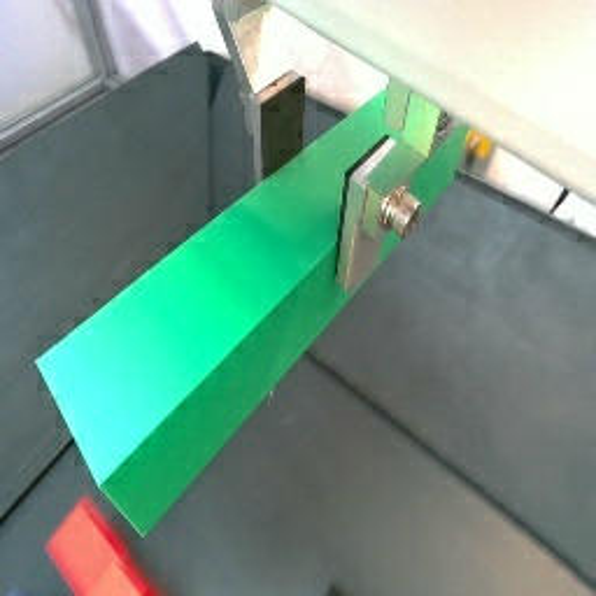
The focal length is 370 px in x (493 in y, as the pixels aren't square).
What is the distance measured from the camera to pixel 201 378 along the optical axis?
0.114 m

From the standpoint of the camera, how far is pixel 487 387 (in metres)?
0.356

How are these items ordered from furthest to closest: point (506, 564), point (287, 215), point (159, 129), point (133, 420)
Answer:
point (159, 129) > point (506, 564) > point (287, 215) > point (133, 420)

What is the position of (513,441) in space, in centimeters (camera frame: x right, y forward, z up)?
(21.5, 34.9, -10.2)

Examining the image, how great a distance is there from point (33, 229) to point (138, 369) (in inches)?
12.85

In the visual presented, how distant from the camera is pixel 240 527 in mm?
345

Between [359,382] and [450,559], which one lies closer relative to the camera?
[450,559]

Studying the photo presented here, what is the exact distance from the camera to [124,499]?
10.9 centimetres

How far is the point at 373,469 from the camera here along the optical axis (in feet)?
1.228

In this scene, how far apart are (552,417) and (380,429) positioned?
15.8 centimetres

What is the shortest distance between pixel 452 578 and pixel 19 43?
3.199 ft

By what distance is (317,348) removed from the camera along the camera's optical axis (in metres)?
0.435

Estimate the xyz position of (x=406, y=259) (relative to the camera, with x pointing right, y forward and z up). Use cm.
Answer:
(12.0, 37.8, 3.2)

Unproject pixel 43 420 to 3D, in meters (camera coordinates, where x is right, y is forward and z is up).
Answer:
(-0.249, 0.363, -0.090)

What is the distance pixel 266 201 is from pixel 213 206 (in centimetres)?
35.5

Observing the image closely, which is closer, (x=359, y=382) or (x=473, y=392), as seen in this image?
(x=473, y=392)

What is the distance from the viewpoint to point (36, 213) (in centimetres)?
35.9

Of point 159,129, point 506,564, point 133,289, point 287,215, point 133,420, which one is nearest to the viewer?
point 133,420

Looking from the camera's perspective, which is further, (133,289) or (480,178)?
(480,178)

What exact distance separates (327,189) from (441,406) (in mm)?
283

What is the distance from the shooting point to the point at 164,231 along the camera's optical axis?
44.9cm

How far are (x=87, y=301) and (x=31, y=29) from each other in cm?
61.4

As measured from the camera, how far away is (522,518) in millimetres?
348
